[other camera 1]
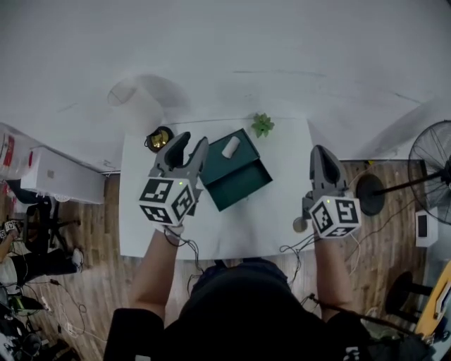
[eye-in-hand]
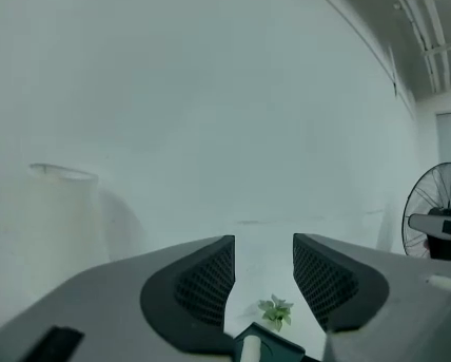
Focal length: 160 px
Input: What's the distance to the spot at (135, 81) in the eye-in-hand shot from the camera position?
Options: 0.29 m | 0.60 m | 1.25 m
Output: 0.29 m
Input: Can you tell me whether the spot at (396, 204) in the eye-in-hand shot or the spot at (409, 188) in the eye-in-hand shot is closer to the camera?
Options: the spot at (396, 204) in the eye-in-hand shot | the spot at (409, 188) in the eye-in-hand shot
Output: the spot at (396, 204) in the eye-in-hand shot
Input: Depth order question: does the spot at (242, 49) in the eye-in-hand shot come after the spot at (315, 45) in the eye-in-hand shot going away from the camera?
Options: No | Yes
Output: No
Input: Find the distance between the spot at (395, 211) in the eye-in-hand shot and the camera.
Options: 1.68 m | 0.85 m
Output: 0.85 m
